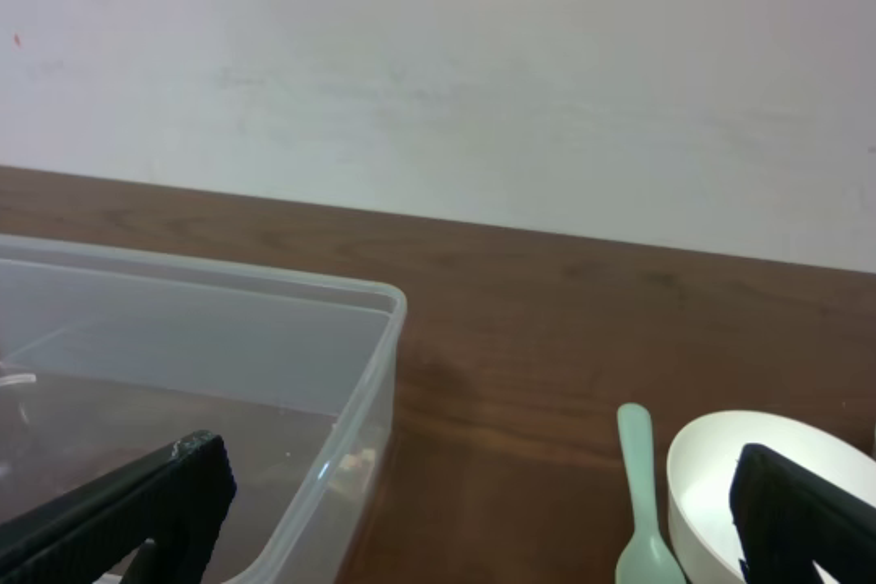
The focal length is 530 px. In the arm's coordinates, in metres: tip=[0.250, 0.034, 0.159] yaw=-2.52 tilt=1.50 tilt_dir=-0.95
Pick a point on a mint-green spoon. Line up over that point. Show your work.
Mint-green spoon: at (649, 557)
Where the gripper would land: below the image
Offset right in the image ~ 0.086 m
Offset up in the image ~ 0.098 m
Image right, in the arm's axes = (cos(yaw), sin(yaw)) = (cos(-2.52), sin(-2.52)) = (-0.813, -0.582)
Image up, in the arm's axes = (-sin(yaw), cos(yaw)) = (0.582, -0.813)
Move = offset right * image right + offset up * image up = 0.086 * (-0.813, -0.582) + 0.098 * (0.582, -0.813) = (-0.013, -0.130) m
Target = tip + move = (0.250, 0.034) + (-0.013, -0.130) = (0.237, -0.096) m
Distance to move = sqrt((-0.013)**2 + (-0.130)**2) = 0.131 m
Lined up to begin with (within 0.02 m)? 0.131 >= 0.02, so no
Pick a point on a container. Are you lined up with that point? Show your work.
Container: at (133, 347)
Where the gripper would land: below the image
Offset right in the image ~ -0.222 m
Offset up in the image ~ 0.213 m
Image right, in the arm's axes = (cos(yaw), sin(yaw)) = (cos(-2.52), sin(-2.52)) = (-0.813, -0.582)
Image up, in the arm's axes = (-sin(yaw), cos(yaw)) = (0.582, -0.813)
Move = offset right * image right + offset up * image up = -0.222 * (-0.813, -0.582) + 0.213 * (0.582, -0.813) = (0.304, -0.044) m
Target = tip + move = (0.250, 0.034) + (0.304, -0.044) = (0.554, -0.010) m
Distance to move = sqrt(0.304**2 + (-0.044)**2) = 0.307 m
Lined up (within 0.02 m)? 0.307 >= 0.02, so no
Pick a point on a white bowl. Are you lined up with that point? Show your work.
White bowl: at (708, 445)
Where the gripper would land: below the image
Offset right in the image ~ 0.127 m
Offset up in the image ~ 0.145 m
Image right, in the arm's axes = (cos(yaw), sin(yaw)) = (cos(-2.52), sin(-2.52)) = (-0.813, -0.582)
Image up, in the arm's axes = (-sin(yaw), cos(yaw)) = (0.582, -0.813)
Move = offset right * image right + offset up * image up = 0.127 * (-0.813, -0.582) + 0.145 * (0.582, -0.813) = (-0.019, -0.192) m
Target = tip + move = (0.250, 0.034) + (-0.019, -0.192) = (0.231, -0.158) m
Distance to move = sqrt((-0.019)**2 + (-0.192)**2) = 0.193 m
Lined up (within 0.02 m)? 0.193 >= 0.02, so no
